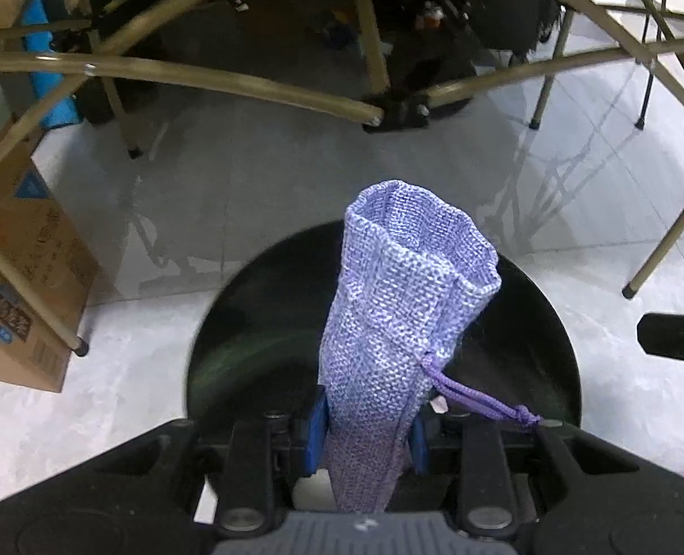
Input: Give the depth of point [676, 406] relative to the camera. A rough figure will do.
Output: about 45 cm
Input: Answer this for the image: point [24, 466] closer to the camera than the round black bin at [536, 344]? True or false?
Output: false
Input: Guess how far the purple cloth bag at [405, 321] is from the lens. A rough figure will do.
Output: about 11 cm
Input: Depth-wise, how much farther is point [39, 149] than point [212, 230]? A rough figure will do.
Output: about 17 cm
